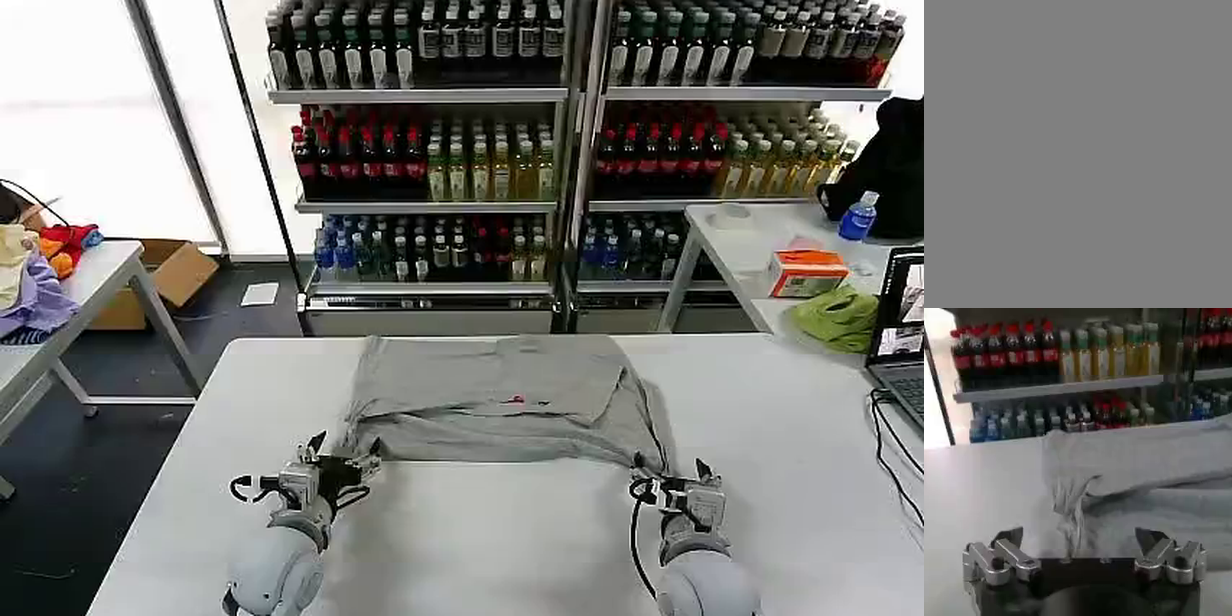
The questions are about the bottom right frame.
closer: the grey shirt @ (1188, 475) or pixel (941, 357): the grey shirt @ (1188, 475)
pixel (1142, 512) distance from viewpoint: 28cm
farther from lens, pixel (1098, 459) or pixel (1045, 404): pixel (1045, 404)
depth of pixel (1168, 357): 116cm
